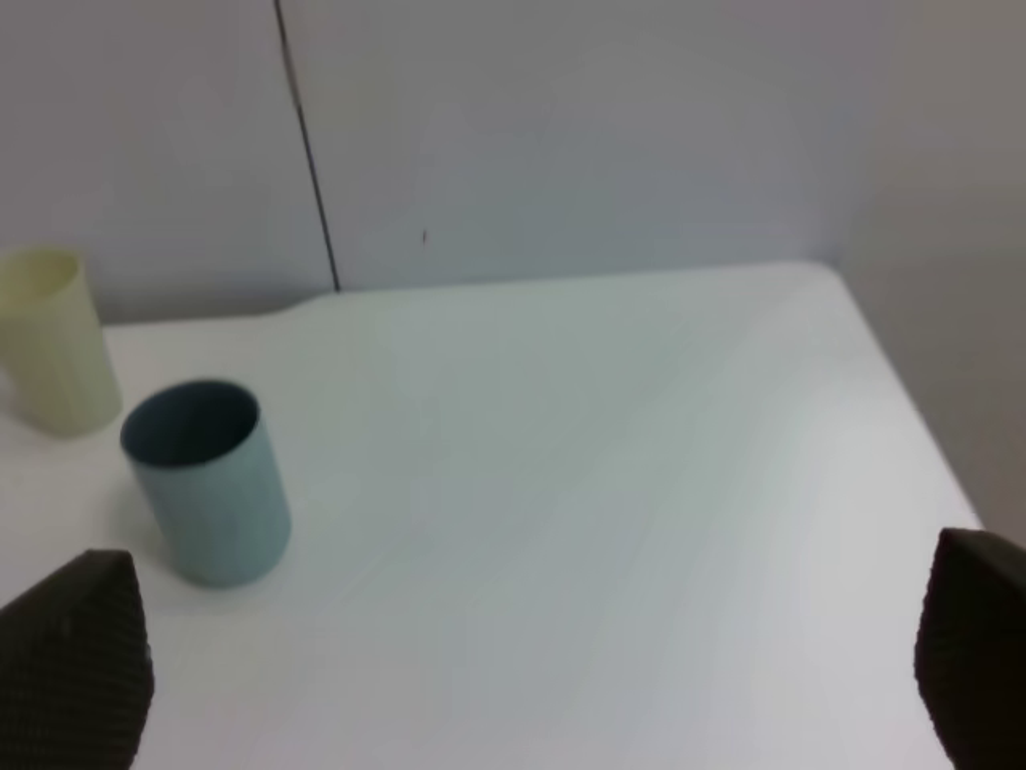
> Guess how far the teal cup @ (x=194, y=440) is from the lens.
around 535 millimeters
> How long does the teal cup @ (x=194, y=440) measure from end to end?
around 114 millimeters
